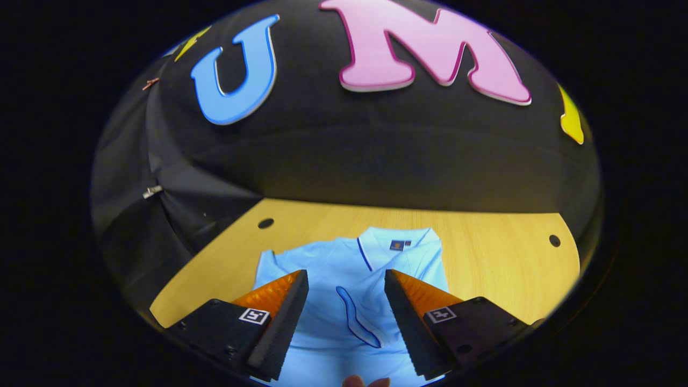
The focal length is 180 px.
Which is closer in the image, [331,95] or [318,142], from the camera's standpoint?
[331,95]

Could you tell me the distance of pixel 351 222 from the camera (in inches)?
16.51

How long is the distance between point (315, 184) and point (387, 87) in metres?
0.306

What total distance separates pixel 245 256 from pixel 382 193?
0.375 metres

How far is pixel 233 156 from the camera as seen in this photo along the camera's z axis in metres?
0.390

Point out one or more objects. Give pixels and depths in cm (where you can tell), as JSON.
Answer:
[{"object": "wooden table", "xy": [500, 269]}, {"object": "light blue polo shirt", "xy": [344, 279], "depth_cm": 27.0}]

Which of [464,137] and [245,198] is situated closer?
[464,137]

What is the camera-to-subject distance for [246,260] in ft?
1.061

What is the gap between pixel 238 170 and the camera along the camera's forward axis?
0.436 meters

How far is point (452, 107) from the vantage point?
7.99 inches

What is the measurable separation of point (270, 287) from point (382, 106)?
0.306 metres

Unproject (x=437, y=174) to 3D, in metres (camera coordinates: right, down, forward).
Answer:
(0.190, -0.055, 0.315)

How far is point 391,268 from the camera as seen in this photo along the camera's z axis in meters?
0.270

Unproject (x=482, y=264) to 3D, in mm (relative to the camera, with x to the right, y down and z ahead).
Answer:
(265, 144, 225)

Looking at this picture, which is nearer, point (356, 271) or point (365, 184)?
point (356, 271)

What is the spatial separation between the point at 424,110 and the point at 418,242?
0.924ft

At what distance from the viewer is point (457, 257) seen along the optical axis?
26.2 cm

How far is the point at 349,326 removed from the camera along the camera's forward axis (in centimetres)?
18.4
